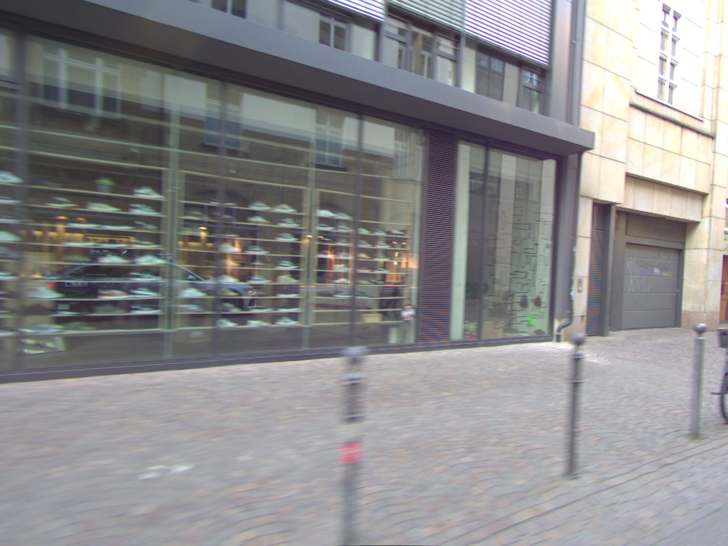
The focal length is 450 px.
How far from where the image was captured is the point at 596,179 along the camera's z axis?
9882 mm

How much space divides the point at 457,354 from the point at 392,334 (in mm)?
1179

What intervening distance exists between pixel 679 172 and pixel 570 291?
559 cm

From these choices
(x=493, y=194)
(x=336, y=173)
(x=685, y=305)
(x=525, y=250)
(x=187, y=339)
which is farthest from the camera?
(x=685, y=305)

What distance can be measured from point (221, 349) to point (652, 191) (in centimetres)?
1144

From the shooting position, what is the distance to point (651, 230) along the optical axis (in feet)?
40.3

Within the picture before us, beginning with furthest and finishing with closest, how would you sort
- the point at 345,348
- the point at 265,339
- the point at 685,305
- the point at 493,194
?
the point at 685,305, the point at 493,194, the point at 265,339, the point at 345,348

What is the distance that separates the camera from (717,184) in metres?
12.8

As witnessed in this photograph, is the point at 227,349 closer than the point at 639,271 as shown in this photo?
Yes

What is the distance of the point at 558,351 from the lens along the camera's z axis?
8078 mm

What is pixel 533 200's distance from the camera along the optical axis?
9832 millimetres

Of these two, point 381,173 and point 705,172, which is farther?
point 705,172

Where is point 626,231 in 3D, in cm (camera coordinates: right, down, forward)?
(712, -109, 1176)

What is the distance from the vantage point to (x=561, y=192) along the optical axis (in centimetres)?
924

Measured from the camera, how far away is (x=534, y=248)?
384 inches

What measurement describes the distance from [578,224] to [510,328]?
2.71 metres

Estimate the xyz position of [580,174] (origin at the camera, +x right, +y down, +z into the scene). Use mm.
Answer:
(4806, -2109, 9688)

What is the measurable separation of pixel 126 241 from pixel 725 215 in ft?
53.6

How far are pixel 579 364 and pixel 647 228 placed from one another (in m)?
7.35

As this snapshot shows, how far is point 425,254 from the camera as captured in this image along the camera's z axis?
7675 millimetres

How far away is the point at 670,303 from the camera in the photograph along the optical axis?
43.5ft

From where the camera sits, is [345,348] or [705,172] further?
[705,172]

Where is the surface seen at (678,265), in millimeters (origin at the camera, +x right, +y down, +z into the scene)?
(9588, -224, 13090)
